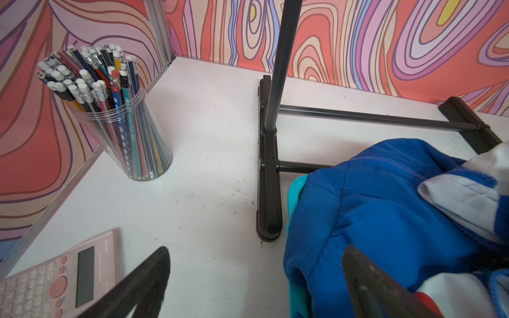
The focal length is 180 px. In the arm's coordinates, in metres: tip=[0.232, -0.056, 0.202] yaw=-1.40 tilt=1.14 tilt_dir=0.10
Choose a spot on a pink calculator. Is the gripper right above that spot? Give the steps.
Pink calculator: pixel (55, 283)
Going straight down, the gripper lands at: (235, 287)
Error right in the picture ≈ -0.223 m
Error up in the picture ≈ 0.003 m
Picture right, in the arm's axes = (cos(yaw), sin(yaw)) = (cos(-1.40), sin(-1.40)) = (0.170, -0.985)
Picture up, in the arm's axes = (-sin(yaw), cos(yaw)) = (0.985, 0.170)
Move = error right × picture right + error up × picture up = -0.223 × (0.170, -0.985) + 0.003 × (0.985, 0.170) = (-0.035, 0.220) m
Target = tip + move = (0.232, -0.056) + (-0.035, 0.220) = (0.197, 0.164) m
Length of the move = √((-0.035)² + 0.220²) = 0.223 m
Lined up (within 0.02 m)? 0.223 ≥ 0.02, so no
